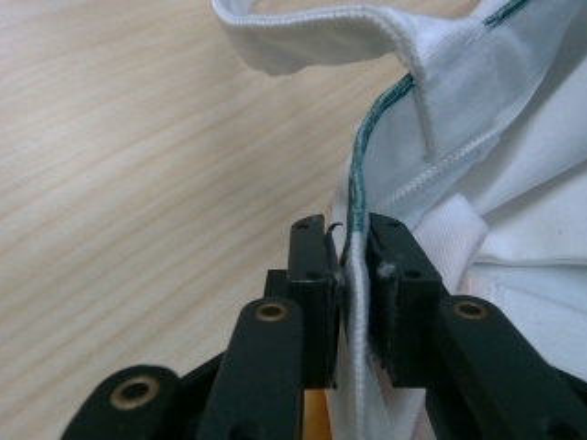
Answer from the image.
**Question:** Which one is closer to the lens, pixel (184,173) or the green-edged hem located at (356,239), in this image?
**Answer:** the green-edged hem located at (356,239)

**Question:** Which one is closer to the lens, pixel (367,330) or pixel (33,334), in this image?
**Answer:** pixel (367,330)

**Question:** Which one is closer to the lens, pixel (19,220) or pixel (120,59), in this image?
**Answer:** pixel (19,220)

